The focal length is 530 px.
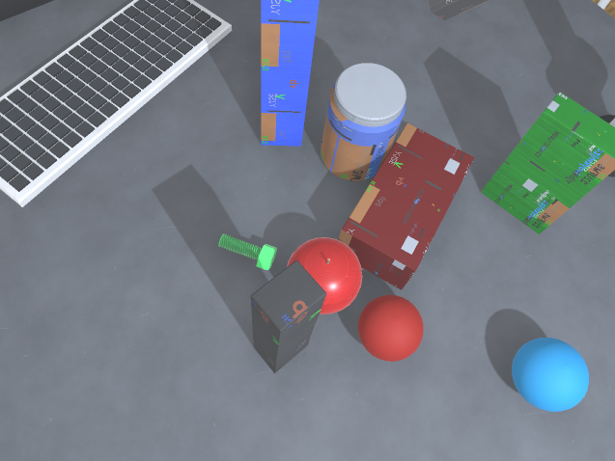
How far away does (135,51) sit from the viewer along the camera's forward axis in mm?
692

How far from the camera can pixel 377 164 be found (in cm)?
62.6

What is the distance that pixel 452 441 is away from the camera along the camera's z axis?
1.778ft

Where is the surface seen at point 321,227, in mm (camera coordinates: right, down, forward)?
(17, -4, 627)

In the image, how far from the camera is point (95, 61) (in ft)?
2.23

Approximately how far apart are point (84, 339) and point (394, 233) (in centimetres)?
33.7

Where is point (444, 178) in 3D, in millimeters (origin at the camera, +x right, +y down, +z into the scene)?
(153, -58, 591)

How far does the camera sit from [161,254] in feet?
1.96

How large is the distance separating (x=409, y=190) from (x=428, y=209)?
0.03 meters

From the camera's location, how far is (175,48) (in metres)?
0.70

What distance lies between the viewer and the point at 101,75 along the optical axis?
0.67 metres

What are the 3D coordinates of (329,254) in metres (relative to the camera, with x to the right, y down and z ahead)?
(0.022, 0.023, 0.535)

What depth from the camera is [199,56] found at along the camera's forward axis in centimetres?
71.0

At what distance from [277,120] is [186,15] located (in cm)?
23.5

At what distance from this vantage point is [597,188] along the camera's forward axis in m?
0.68
